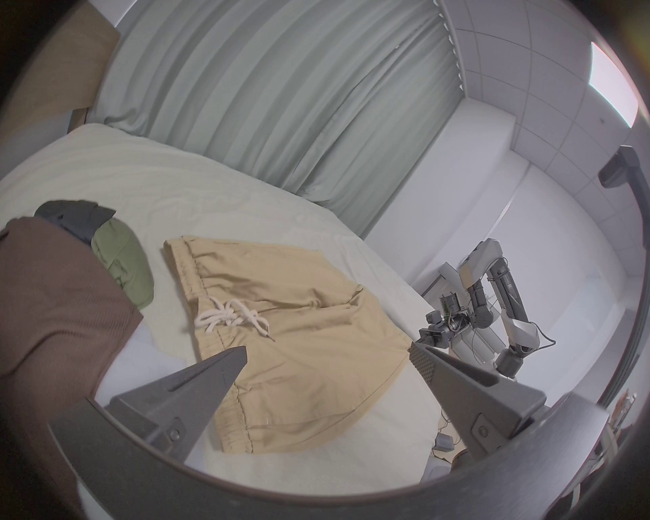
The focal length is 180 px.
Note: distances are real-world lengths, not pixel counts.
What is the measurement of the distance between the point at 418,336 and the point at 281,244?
0.563m

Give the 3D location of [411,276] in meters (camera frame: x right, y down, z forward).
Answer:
(1.160, 0.221, 2.198)

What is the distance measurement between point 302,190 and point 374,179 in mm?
860

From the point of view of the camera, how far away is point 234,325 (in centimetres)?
20.2

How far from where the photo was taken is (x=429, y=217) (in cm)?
190.9

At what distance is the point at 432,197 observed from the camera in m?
1.874

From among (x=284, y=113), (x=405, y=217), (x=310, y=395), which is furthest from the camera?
(x=405, y=217)

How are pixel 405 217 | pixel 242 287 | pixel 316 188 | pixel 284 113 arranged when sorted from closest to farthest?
pixel 242 287 < pixel 284 113 < pixel 316 188 < pixel 405 217

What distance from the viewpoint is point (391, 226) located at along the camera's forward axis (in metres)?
2.160

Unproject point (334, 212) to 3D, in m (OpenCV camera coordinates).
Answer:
(0.105, -0.505, 1.818)

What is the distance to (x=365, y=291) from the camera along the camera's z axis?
1.572 feet

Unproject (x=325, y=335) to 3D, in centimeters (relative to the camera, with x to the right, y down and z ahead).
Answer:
(0.1, 13.9, 30.9)

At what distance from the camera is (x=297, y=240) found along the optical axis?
0.610 meters

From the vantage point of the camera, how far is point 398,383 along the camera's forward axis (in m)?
0.316

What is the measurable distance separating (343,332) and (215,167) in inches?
38.13

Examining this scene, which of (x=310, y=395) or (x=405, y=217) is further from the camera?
(x=405, y=217)

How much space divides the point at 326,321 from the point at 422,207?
7.077ft

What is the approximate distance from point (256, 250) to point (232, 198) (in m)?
0.324

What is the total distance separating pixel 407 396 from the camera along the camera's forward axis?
0.957 feet

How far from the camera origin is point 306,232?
0.744 meters

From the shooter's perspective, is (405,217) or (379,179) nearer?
(379,179)

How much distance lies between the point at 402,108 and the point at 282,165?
128.1 cm

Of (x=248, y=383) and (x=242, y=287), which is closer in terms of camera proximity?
(x=248, y=383)
